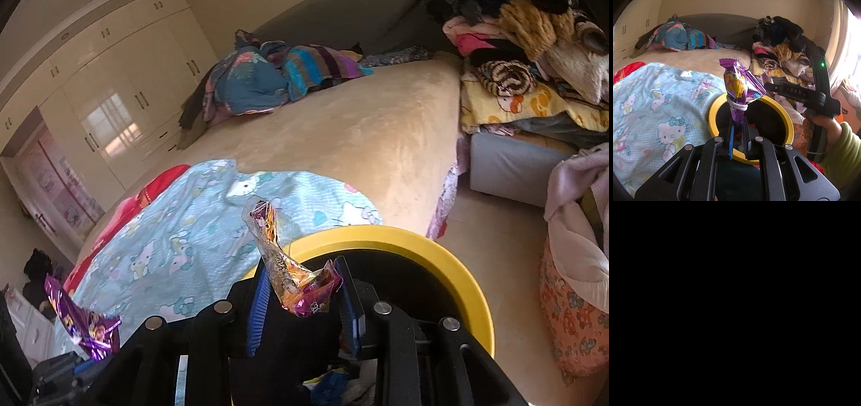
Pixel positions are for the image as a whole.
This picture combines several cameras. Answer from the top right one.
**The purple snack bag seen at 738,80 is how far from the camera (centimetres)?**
about 8.3 centimetres

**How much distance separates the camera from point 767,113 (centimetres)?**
about 37.5 centimetres

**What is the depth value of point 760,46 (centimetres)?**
about 91.0 centimetres

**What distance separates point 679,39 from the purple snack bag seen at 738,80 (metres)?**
about 1.132 metres

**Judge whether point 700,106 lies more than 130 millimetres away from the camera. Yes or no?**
yes

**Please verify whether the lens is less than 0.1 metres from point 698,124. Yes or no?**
no

